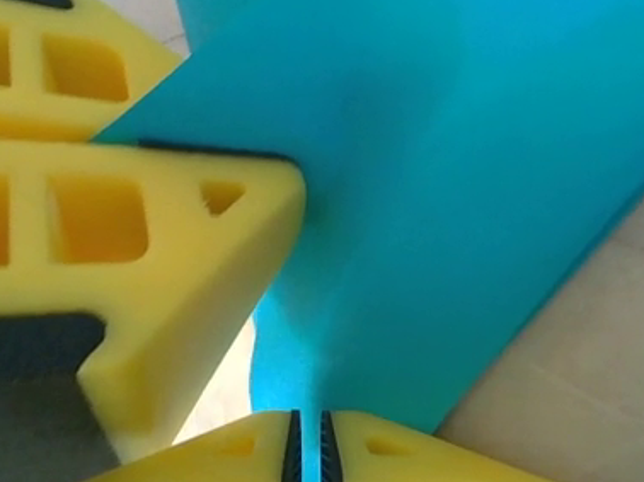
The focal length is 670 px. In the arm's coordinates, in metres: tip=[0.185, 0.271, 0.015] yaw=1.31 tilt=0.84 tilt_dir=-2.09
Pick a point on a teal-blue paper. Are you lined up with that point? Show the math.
Teal-blue paper: pixel (476, 0)
Going straight down, the gripper lands at: (323, 436)
Gap right in the picture: about 0.019 m
Gap up in the picture: about 0.059 m
Picture right, in the arm's axes = (cos(yaw), sin(yaw)) = (cos(1.31), sin(1.31)) = (0.258, 0.966)
Picture up, in the arm's axes = (-sin(yaw), cos(yaw)) = (-0.966, 0.258)
Move = gap right * picture right + gap up * picture up = 0.019 * (0.258, 0.966) + 0.059 * (-0.966, 0.258) = (-0.052, 0.034) m
New position = tip + move = (0.185, 0.271) + (-0.052, 0.034) = (0.133, 0.305) m
Distance to move = sqrt((-0.052)^2 + 0.034^2) = 0.062 m
Lined up (within 0.02 m)? 0.062 >= 0.02, so no
